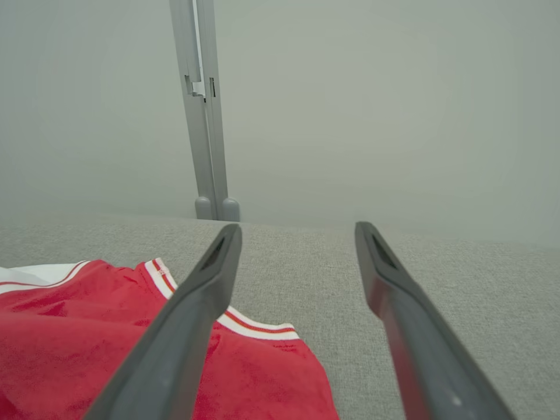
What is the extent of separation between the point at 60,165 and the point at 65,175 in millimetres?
28

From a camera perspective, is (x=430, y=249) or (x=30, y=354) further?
(x=430, y=249)

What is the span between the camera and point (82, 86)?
1.942ft

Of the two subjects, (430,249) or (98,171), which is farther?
(98,171)

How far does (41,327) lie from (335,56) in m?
0.542

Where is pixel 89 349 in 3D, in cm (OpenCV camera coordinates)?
(-10.6, 7.8, 16.0)

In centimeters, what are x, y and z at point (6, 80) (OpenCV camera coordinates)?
(-59.0, -27.8, 60.3)

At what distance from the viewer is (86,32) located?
536mm

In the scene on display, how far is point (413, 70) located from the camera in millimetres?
504

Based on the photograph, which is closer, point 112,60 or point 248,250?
point 248,250

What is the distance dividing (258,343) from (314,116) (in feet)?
1.561

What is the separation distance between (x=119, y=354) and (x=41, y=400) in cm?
4.4

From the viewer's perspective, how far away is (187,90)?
57.3 cm

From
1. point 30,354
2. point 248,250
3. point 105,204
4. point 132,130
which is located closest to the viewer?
point 30,354

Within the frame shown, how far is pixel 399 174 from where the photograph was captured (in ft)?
2.007

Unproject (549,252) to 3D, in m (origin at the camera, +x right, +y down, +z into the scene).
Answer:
(0.344, 0.054, 0.348)

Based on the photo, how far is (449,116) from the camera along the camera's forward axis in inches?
21.16

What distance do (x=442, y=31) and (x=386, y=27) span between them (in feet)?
0.308

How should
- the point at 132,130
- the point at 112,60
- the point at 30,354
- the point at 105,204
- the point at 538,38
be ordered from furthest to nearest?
1. the point at 105,204
2. the point at 132,130
3. the point at 112,60
4. the point at 538,38
5. the point at 30,354

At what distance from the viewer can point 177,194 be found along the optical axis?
70.7cm

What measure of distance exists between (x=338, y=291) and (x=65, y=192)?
0.779 metres

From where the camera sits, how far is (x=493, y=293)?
0.275 meters

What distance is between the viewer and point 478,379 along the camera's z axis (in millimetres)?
55
